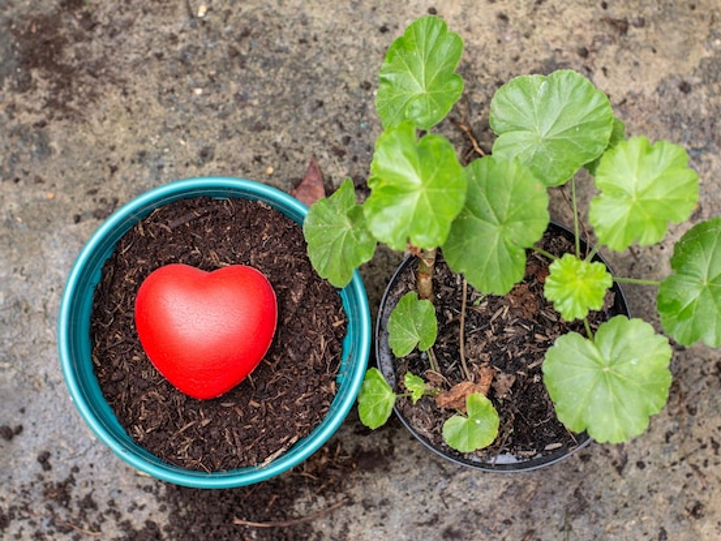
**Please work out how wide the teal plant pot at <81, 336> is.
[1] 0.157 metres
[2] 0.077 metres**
[1]

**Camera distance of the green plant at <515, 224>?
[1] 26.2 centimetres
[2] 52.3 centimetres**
[2]

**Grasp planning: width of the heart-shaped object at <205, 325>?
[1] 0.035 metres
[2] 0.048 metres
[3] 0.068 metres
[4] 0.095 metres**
[3]

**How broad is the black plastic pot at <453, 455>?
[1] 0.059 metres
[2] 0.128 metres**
[2]

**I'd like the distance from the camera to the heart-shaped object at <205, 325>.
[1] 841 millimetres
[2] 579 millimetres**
[2]

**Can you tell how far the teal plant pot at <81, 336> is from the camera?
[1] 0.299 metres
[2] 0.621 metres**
[2]

